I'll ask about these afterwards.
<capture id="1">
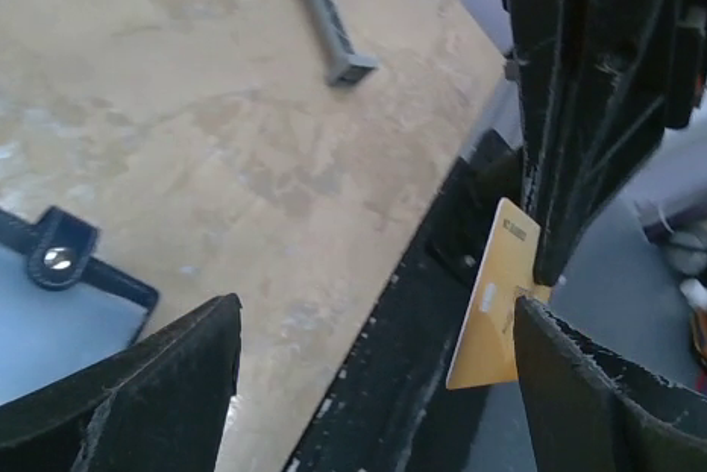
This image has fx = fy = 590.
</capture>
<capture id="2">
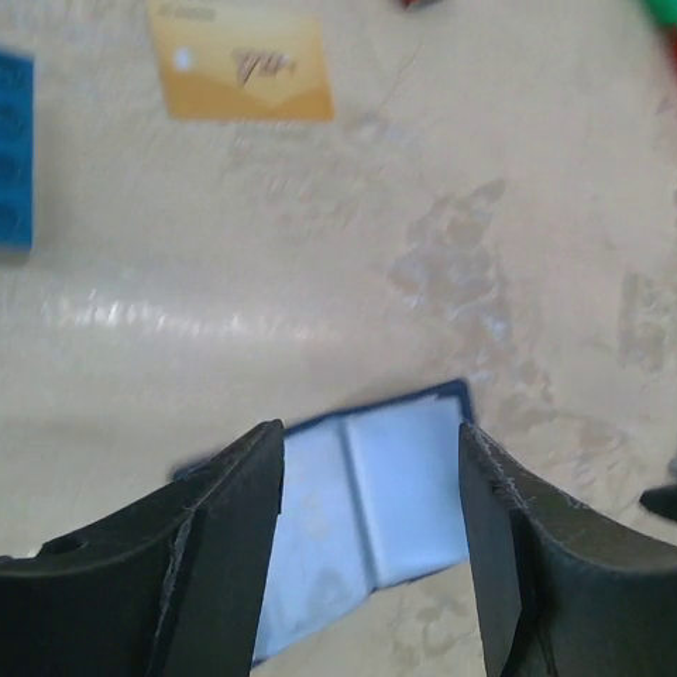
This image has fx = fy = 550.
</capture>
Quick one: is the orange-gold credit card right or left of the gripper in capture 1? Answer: right
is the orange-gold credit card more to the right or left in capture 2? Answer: left
